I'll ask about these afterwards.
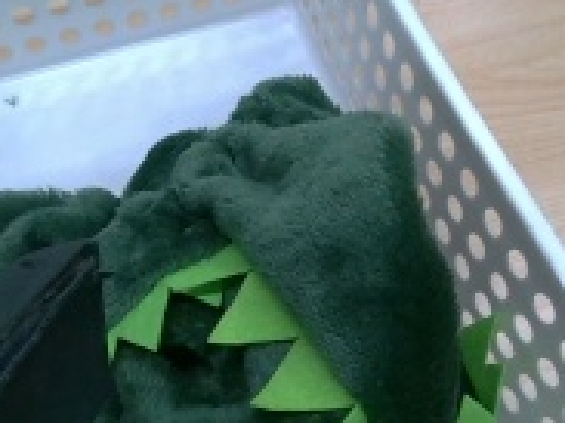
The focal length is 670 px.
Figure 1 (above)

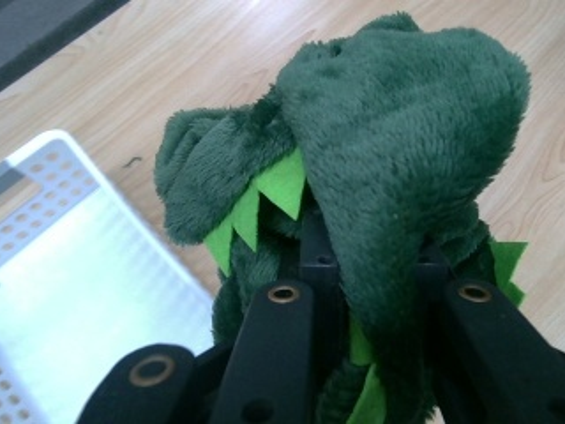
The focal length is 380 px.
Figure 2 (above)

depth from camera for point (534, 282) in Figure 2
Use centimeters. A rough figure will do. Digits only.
30
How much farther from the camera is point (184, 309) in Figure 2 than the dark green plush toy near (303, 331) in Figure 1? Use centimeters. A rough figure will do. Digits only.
19
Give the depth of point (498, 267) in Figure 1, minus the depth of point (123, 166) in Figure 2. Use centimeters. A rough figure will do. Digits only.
-19
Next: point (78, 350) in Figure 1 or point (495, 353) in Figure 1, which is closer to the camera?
point (78, 350) in Figure 1
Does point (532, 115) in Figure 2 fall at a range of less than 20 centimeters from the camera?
No
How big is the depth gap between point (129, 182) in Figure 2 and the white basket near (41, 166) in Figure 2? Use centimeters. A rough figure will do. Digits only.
5
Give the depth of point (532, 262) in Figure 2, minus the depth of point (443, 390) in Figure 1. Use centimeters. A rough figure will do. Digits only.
17
